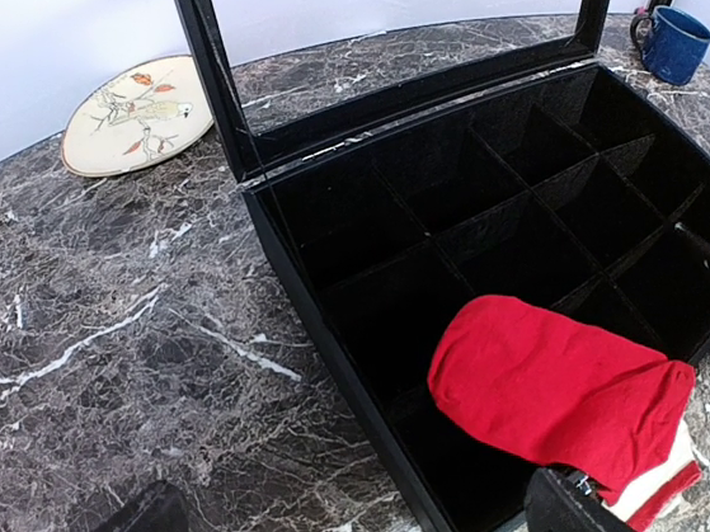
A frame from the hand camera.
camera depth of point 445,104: 301 millimeters
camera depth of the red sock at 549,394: 207 millimeters
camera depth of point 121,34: 407 millimeters
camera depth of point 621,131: 350 millimeters
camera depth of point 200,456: 252 millimeters
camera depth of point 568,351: 210 millimeters
